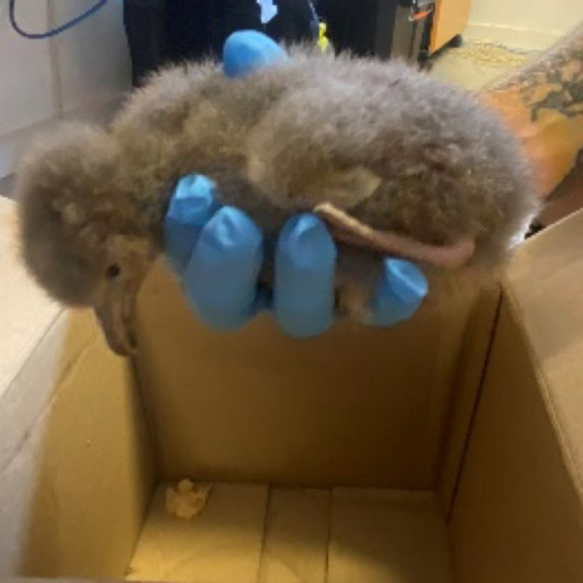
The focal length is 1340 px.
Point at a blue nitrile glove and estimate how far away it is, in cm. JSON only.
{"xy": [241, 247], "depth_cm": 49.0}
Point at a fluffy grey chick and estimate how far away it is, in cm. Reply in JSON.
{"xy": [273, 174], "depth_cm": 48.5}
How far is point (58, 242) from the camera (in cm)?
48.9
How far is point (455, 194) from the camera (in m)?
0.495
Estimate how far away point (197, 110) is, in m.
0.513
